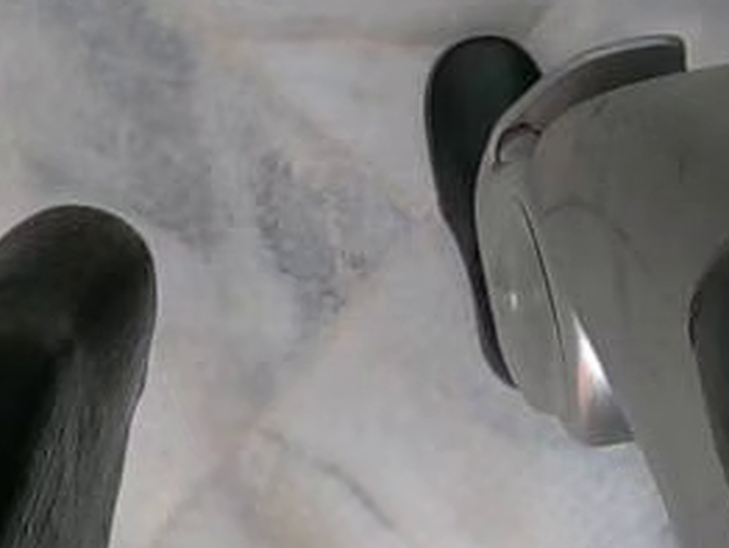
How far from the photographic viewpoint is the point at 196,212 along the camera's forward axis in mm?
593

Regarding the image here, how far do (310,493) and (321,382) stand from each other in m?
0.064

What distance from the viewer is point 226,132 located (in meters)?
0.585

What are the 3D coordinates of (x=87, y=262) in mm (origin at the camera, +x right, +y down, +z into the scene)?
(-22, -1, 89)

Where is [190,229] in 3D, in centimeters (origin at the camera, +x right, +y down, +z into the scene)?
(-9.3, -2.4, 59.5)

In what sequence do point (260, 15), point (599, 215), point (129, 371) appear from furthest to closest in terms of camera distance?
point (260, 15) → point (599, 215) → point (129, 371)

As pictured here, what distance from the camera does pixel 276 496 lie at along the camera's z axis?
62.1 cm

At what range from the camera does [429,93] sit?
1.875 feet

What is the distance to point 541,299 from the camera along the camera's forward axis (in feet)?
1.038

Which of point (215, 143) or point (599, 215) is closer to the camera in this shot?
point (599, 215)

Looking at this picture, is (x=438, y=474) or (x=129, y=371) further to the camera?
(x=438, y=474)

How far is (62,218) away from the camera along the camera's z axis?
0.323 feet

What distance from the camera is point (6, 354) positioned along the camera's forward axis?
73 mm

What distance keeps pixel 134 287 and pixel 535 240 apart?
0.697 feet

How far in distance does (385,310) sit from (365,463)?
3.41 inches

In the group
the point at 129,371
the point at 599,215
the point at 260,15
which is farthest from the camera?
the point at 260,15

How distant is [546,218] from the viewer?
267 mm

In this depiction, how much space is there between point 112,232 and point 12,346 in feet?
0.083

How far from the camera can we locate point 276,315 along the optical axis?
1.975 ft

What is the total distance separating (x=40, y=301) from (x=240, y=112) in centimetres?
51.2

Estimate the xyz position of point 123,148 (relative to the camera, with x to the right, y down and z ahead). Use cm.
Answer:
(-12.8, -6.7, 58.8)

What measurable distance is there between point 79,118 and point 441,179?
7.67 inches
